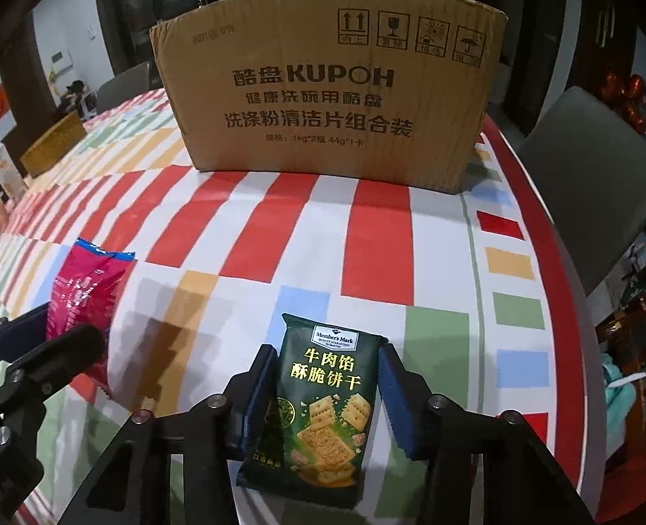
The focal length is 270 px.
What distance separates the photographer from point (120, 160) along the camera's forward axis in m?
0.279

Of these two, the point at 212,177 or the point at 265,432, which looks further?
the point at 212,177

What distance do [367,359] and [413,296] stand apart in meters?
0.049

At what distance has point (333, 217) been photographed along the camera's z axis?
0.177 meters

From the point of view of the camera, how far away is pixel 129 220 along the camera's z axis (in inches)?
7.68

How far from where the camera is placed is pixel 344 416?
9.6 centimetres

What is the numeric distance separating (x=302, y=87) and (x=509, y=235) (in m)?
0.178

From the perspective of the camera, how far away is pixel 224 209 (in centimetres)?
18.9

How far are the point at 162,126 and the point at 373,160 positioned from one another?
1.155 feet

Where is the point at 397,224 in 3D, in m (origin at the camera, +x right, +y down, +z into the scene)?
(0.049, -0.026, 0.172)

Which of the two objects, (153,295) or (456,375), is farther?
(153,295)

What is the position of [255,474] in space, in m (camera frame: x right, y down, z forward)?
(-0.029, 0.088, 0.083)

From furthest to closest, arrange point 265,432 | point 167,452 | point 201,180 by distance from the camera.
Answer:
point 201,180 → point 265,432 → point 167,452

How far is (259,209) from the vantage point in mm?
186

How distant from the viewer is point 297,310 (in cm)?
13.9

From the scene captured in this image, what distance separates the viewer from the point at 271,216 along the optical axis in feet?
0.594

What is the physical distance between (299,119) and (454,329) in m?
0.163

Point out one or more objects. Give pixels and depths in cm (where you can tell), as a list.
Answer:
- dark green biscuit packet [318, 409]: 9.8 cm
- pink packet [85, 288]
